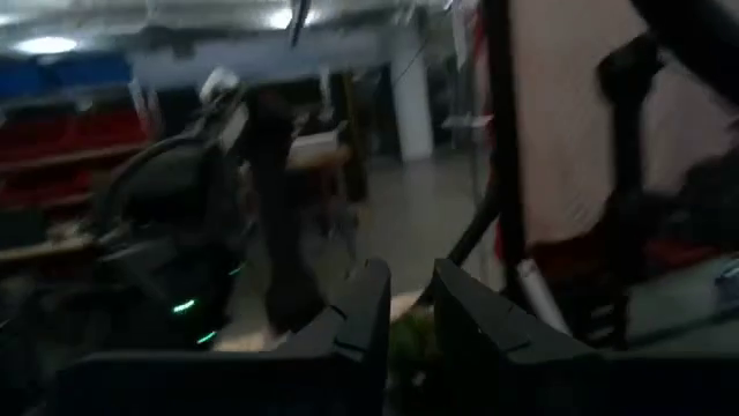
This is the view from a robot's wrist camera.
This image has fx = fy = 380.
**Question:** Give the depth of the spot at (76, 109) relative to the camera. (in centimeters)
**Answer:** Depth: 274.4 centimeters.

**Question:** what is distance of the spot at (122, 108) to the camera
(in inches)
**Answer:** 111.5 inches or so.

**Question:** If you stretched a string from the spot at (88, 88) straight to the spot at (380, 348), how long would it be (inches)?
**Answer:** My estimate is 138.9 inches.

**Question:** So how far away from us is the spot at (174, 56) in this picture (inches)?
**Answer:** It's about 132.4 inches away.

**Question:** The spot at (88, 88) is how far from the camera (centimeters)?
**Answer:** 274.7 centimeters, roughly.

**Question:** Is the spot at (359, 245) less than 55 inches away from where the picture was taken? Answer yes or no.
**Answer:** No.

